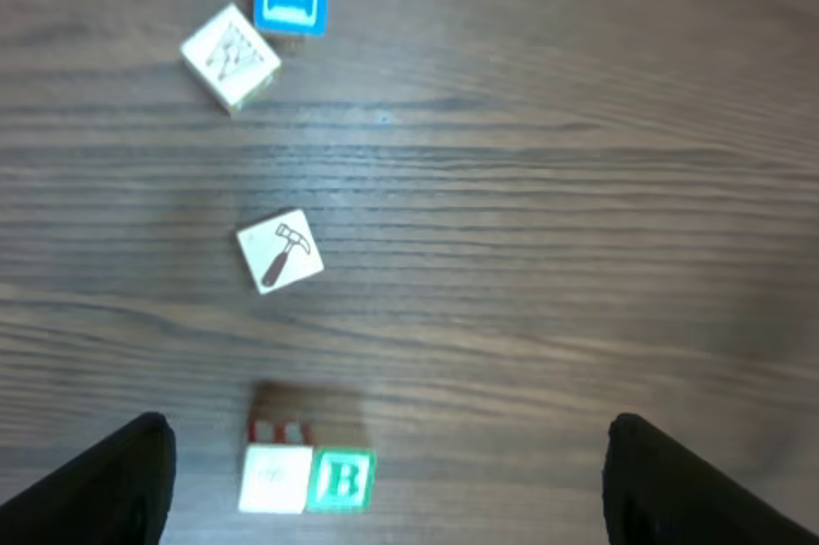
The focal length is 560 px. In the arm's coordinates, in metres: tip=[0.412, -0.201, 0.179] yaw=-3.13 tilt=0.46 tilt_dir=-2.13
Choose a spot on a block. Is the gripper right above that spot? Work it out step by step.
Block: at (228, 54)
Where the gripper would land: (280, 290)
Offset right in the picture ~ -0.023 m
Offset up in the picture ~ 0.103 m
Picture right, in the arm's axes = (cos(yaw), sin(yaw)) = (cos(-3.13), sin(-3.13)) = (-1.000, -0.012)
Picture up, in the arm's axes = (-sin(yaw), cos(yaw)) = (0.012, -1.000)
Move = offset right * picture right + offset up * picture up = -0.023 * (-1.000, -0.012) + 0.103 * (0.012, -1.000) = (0.024, -0.103) m
Target = tip + move = (0.412, -0.201) + (0.024, -0.103) = (0.436, -0.304) m
Length of the move = sqrt(0.024**2 + (-0.103)**2) = 0.106 m
Lined up (within 0.02 m)? 0.106 >= 0.02, so no
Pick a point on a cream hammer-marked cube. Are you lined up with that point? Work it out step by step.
Cream hammer-marked cube: at (278, 240)
Where the gripper would land: (280, 290)
Offset right in the picture ~ -0.003 m
Offset up in the picture ~ 0.026 m
Picture right, in the arm's axes = (cos(yaw), sin(yaw)) = (cos(-3.13), sin(-3.13)) = (-1.000, -0.012)
Picture up, in the arm's axes = (-sin(yaw), cos(yaw)) = (0.012, -1.000)
Move = offset right * picture right + offset up * picture up = -0.003 * (-1.000, -0.012) + 0.026 * (0.012, -1.000) = (0.003, -0.026) m
Target = tip + move = (0.412, -0.201) + (0.003, -0.026) = (0.415, -0.227) m
Length of the move = sqrt(0.003**2 + (-0.026)**2) = 0.026 m
Lined up (within 0.02 m)? 0.026 >= 0.02, so no
